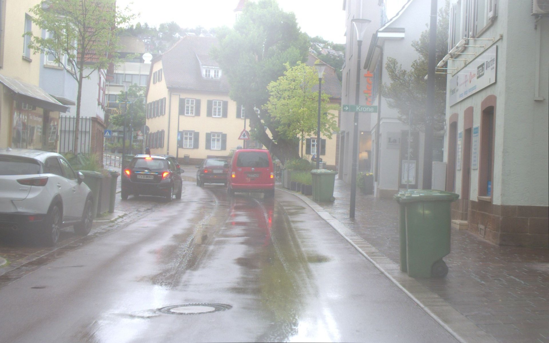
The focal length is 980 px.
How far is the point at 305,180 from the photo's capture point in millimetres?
42988

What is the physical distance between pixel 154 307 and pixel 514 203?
9.12 m

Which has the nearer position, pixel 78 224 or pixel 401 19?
pixel 78 224

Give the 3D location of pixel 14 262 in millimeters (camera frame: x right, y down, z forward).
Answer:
(-3496, 1272, 13274)

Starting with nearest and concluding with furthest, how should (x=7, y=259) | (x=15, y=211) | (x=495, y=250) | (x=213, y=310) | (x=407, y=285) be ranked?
(x=213, y=310) → (x=407, y=285) → (x=7, y=259) → (x=15, y=211) → (x=495, y=250)

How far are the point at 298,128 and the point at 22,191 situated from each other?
32.7m

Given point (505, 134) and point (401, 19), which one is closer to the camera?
point (505, 134)

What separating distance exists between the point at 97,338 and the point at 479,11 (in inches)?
603

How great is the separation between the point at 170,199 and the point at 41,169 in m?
16.7

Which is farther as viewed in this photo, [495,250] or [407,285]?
[495,250]

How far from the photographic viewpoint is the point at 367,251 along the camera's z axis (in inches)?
623

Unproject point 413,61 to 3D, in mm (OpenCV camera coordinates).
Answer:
(5411, -4077, 37536)

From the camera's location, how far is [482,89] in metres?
21.0

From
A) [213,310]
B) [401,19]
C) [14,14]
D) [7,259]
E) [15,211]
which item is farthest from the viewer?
[401,19]

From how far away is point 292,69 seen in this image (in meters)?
53.0

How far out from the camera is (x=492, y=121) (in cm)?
1968

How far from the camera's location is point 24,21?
31.3 m

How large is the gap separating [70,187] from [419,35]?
78.3ft

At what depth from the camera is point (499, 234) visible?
18.4 m

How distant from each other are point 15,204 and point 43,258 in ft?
3.10

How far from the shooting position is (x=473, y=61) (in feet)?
73.6

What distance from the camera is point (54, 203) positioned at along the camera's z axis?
15.5 m

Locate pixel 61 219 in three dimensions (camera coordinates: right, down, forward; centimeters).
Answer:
(-335, 81, 1555)
